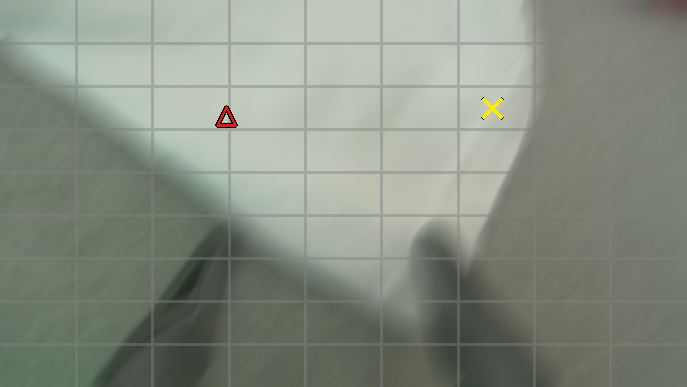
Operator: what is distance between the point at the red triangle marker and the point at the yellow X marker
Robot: 3.3 in
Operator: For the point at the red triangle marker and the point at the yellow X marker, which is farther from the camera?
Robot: the point at the yellow X marker
